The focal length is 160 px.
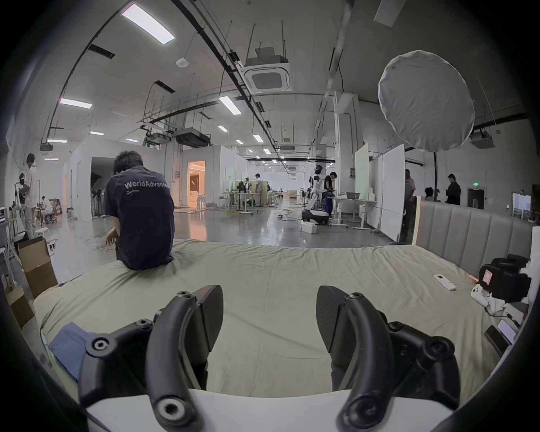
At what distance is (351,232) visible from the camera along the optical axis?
329.0 cm

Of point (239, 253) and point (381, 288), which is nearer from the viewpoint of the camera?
point (381, 288)

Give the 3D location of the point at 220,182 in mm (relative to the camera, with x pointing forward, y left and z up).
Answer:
(6778, 2221, 1535)

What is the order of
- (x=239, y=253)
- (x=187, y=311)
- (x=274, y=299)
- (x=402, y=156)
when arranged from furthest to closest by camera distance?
1. (x=402, y=156)
2. (x=239, y=253)
3. (x=274, y=299)
4. (x=187, y=311)

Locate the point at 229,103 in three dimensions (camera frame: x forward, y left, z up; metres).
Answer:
(3.831, 1.184, 3.304)

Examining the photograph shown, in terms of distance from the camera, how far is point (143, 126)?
4859 mm

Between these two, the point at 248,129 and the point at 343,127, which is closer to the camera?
the point at 343,127

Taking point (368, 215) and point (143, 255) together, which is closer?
point (143, 255)

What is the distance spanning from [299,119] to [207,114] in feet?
13.927

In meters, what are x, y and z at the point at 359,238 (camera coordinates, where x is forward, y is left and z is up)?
(2.854, -1.784, -0.437)

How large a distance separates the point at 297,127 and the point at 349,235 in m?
5.880

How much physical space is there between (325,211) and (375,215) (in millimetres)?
1313

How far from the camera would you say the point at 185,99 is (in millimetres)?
4614

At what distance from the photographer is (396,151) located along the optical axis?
221.5cm

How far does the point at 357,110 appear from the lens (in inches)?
194.58

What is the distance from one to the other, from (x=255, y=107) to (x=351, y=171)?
4.353 metres

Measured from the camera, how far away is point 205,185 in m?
6.874

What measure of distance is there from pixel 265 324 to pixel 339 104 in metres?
5.365

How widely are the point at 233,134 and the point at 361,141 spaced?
590.2 centimetres

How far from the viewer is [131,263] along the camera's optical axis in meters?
0.557

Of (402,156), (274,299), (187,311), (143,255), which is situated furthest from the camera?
(402,156)

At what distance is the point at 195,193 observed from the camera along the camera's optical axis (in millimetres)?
6976

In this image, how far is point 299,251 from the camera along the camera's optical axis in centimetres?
94.5
